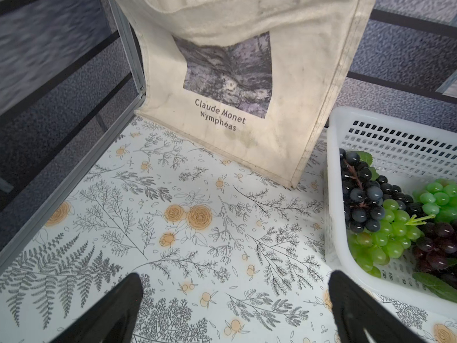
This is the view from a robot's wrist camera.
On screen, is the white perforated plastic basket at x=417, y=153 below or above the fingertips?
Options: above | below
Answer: above
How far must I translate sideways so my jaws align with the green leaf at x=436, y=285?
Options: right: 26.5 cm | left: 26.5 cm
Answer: right: 26.5 cm
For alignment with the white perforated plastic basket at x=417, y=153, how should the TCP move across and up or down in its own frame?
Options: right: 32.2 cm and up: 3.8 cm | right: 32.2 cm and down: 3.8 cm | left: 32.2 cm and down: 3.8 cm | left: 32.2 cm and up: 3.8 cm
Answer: right: 32.2 cm and down: 3.8 cm
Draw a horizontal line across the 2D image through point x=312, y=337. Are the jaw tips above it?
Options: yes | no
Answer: yes
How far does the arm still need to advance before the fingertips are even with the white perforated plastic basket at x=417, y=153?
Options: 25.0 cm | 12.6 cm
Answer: 25.0 cm
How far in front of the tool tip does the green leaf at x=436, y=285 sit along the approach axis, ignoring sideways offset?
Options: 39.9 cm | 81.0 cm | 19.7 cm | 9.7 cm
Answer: 9.7 cm
